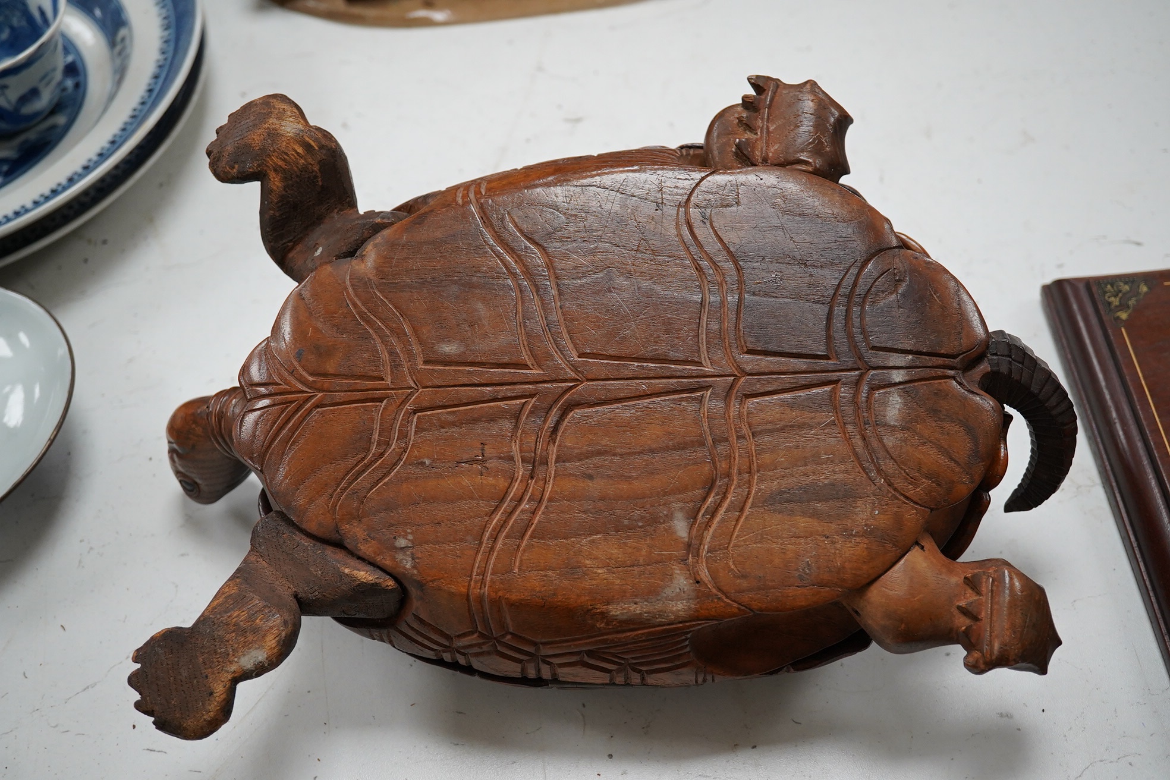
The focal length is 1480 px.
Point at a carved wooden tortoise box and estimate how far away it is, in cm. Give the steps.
Location: (607, 420)
Edges: (172, 427), (1071, 413)
Apparent span = sqrt((1071 - 172)^2 + (427 - 413)^2) = 899 px
True span: about 36.0 cm
Distance from the camera = focal length * true span / apparent span = 1480 * 36.0 / 899 = 59.3 cm
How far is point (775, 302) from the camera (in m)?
0.60
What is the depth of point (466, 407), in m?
0.59
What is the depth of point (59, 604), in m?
0.71
